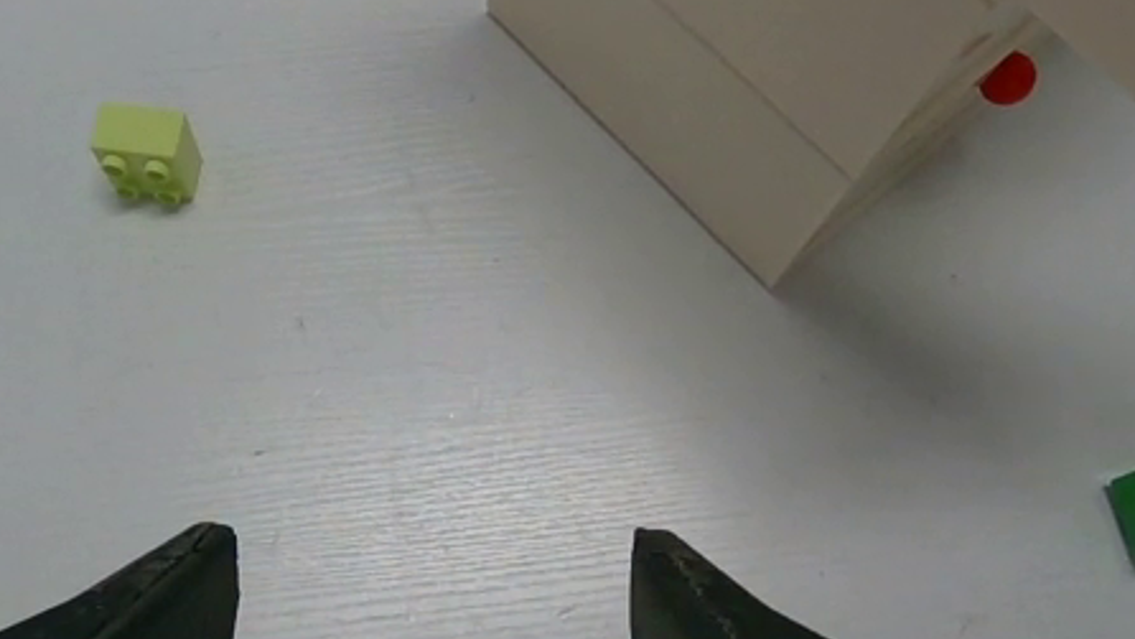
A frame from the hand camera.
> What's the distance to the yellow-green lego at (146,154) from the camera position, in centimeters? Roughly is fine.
About 36 centimeters.
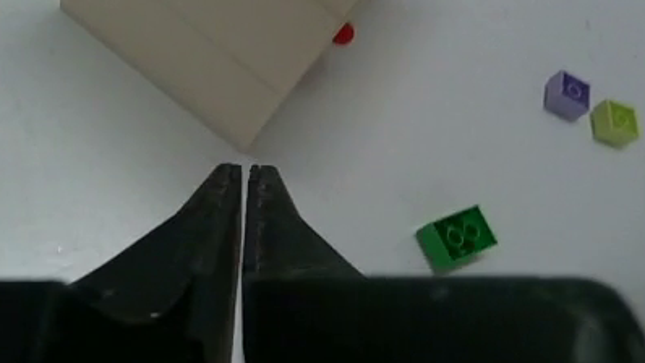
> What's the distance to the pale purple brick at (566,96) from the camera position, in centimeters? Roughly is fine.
About 56 centimeters.
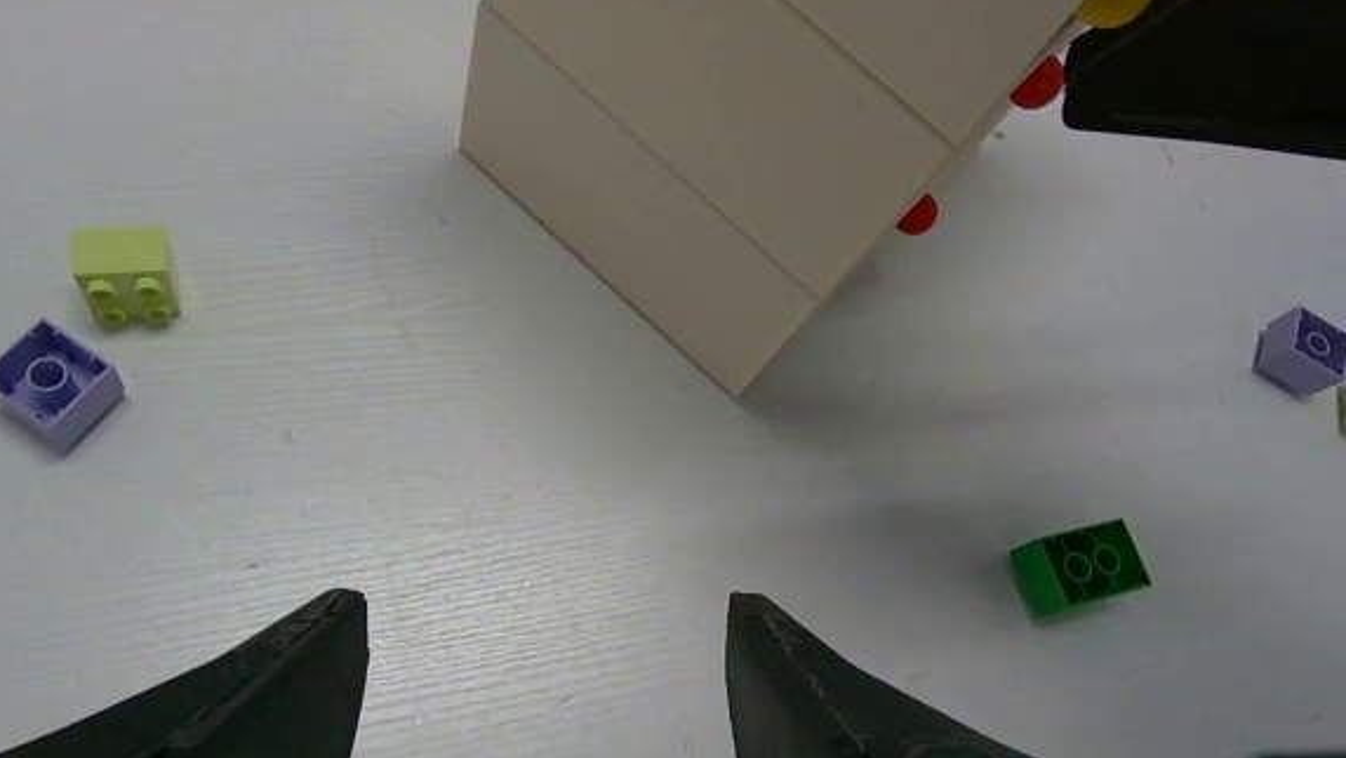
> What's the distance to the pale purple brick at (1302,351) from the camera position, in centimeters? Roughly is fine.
About 47 centimeters.
